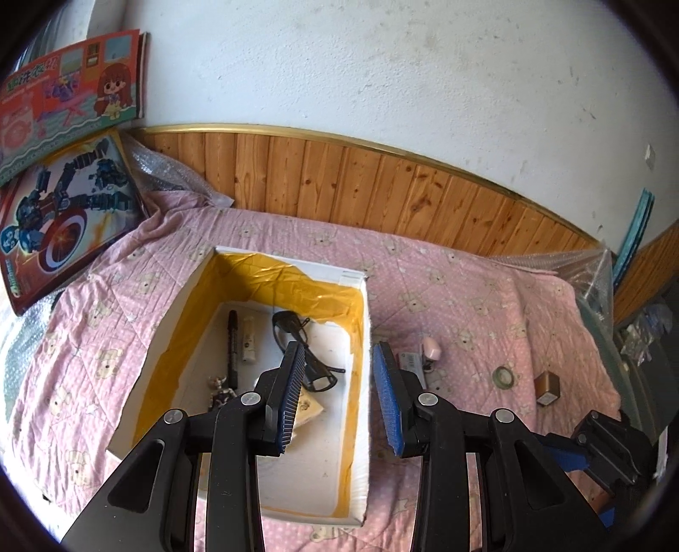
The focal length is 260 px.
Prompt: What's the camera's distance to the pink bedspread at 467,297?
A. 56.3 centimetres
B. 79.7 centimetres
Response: A

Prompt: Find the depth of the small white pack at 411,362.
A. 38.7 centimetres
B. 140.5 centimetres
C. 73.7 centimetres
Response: A

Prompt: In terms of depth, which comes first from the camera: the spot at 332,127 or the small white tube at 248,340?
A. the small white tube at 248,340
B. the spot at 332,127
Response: A

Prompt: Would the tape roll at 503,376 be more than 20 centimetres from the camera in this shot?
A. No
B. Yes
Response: B

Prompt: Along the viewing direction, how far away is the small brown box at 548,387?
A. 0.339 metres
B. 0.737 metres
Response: A

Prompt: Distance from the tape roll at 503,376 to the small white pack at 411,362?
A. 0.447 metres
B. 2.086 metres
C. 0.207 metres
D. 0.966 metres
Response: C

